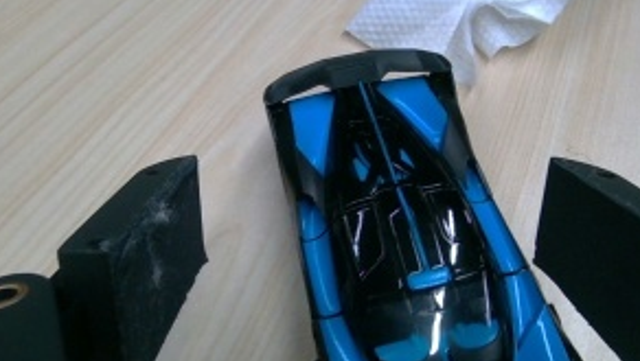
range the surface at (557, 82) to the toy car seen at (406, 261):
12.6 cm.
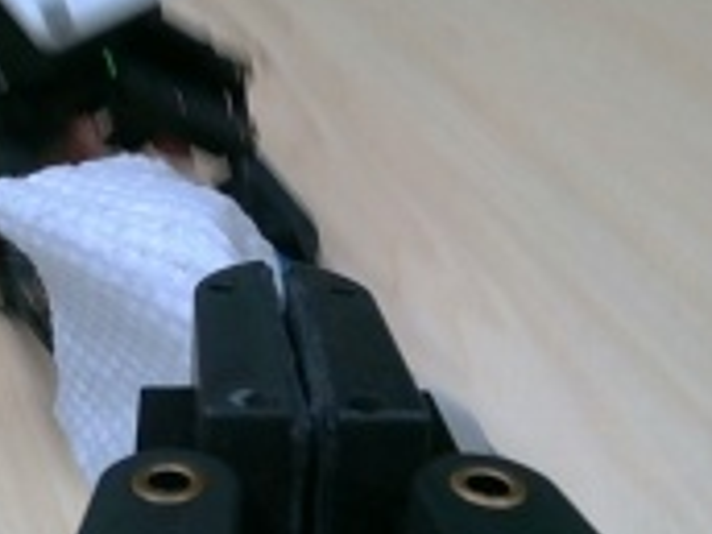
range the surface at (428, 184) to the white tissue seen at (126, 287):
24.4 cm.
